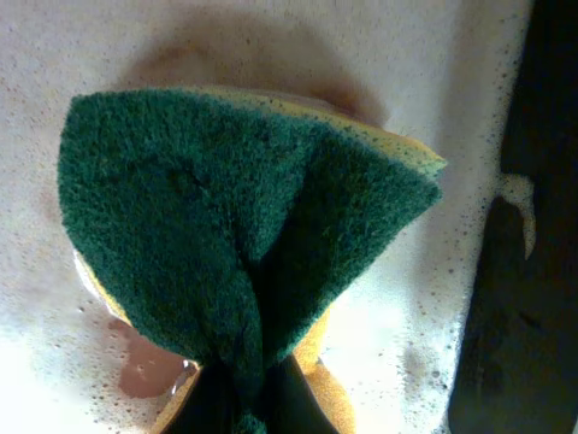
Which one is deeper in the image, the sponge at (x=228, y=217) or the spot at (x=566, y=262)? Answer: the spot at (x=566, y=262)
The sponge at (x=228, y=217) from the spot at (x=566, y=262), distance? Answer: 78 millimeters
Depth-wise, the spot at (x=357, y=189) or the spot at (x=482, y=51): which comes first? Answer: the spot at (x=357, y=189)
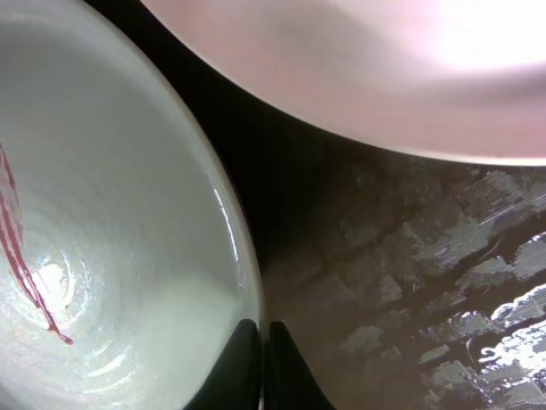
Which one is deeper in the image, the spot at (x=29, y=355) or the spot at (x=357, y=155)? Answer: the spot at (x=29, y=355)
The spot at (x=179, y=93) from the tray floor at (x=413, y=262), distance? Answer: 83 millimeters
